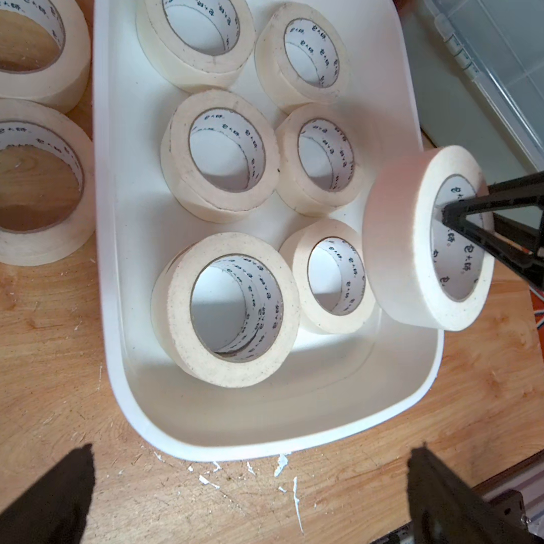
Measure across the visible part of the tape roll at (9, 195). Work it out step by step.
True size ≈ 11.5 cm
Opposite edges: (9, 99), (9, 263)
Size in pixels = 263 - 99 = 164 px
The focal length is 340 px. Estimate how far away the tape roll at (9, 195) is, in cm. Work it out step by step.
Distance from the camera = focal length × true size / size in pixels = 340 × 11.5 / 164 = 23.8 cm
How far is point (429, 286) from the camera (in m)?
0.220
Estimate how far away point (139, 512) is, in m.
0.280
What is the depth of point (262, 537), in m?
0.324
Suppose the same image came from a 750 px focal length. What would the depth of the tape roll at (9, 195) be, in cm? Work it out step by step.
Distance from the camera = focal length × true size / size in pixels = 750 × 11.5 / 164 = 52.6 cm
